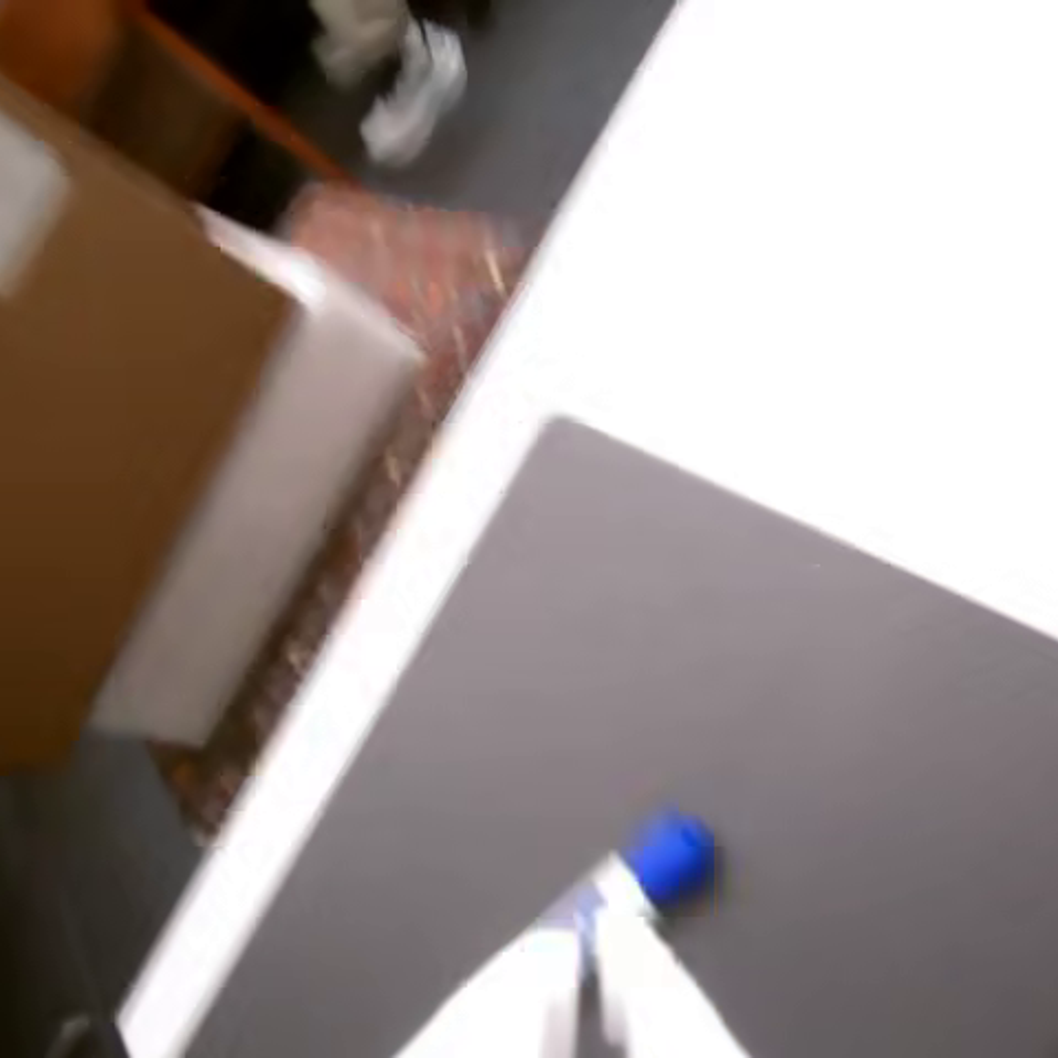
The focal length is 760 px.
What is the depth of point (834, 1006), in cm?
22.5
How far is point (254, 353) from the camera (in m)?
0.682
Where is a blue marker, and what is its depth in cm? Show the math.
Pixel: (666, 856)
Opposite edges: (607, 860), (656, 916)
Size in pixels = √((656 - 607)² + (916 - 860)²) = 74 px
Real size ≈ 2.5 cm
Depth = focal length · real size / size in pixels = 760 · 2.5 / 74 = 25.7 cm
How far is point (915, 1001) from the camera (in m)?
0.212
